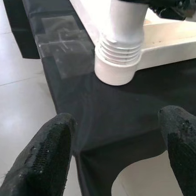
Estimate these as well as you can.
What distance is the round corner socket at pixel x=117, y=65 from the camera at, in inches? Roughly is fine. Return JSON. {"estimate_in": 9}
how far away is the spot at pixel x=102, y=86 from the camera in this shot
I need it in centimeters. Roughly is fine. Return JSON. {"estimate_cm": 26}
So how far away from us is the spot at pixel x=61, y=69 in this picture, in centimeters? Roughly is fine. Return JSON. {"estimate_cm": 28}
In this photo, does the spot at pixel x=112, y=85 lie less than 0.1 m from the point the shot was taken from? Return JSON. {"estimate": false}
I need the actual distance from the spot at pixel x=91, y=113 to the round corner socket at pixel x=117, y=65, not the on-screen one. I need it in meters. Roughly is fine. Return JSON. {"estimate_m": 0.07}
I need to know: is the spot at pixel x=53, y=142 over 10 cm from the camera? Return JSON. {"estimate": false}
